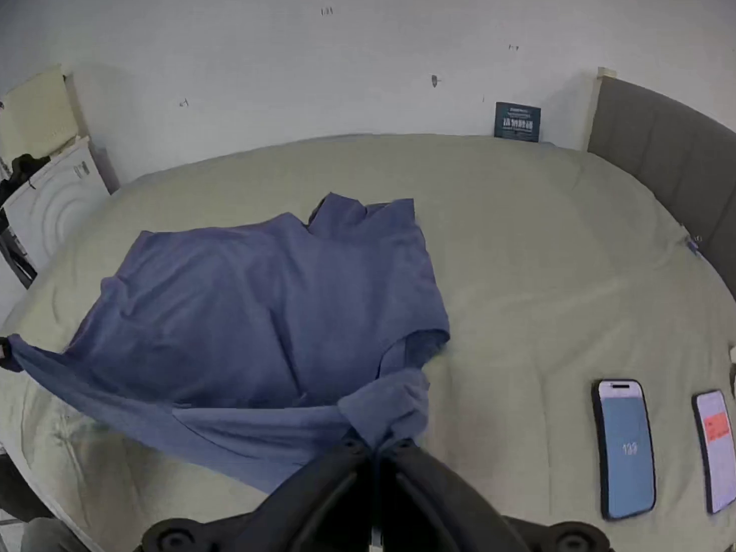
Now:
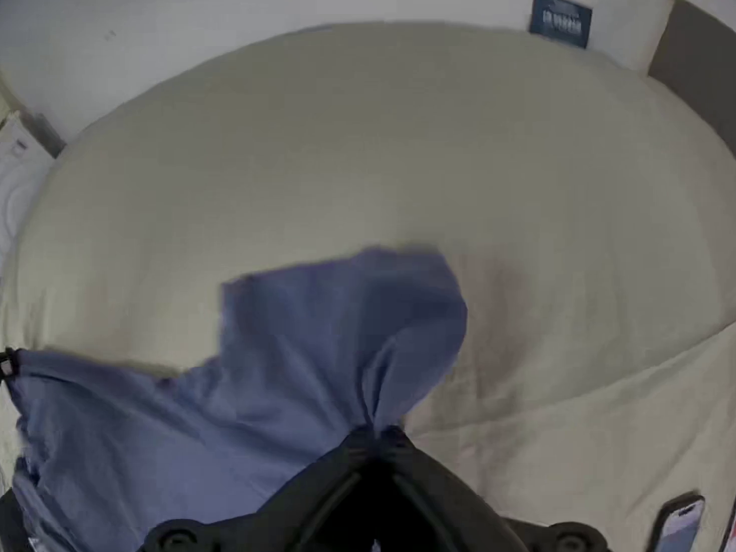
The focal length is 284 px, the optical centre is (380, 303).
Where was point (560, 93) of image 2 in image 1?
[496, 175]
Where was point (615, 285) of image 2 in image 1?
[515, 268]
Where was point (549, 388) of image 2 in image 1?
[469, 316]
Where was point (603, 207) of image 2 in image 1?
[511, 232]
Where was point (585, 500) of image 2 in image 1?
[513, 389]
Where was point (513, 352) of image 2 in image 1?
[443, 298]
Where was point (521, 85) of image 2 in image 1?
[468, 173]
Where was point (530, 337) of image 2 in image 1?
[454, 291]
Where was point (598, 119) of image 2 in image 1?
[521, 186]
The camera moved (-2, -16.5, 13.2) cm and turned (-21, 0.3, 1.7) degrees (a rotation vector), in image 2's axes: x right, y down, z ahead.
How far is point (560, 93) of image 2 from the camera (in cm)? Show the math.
In image 1: (496, 175)
Lens distortion: too large to triangulate
Depth ≈ 28.9 cm
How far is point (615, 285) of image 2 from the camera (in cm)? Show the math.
In image 1: (515, 268)
Lens distortion: too large to triangulate
Depth ≈ 19.0 cm
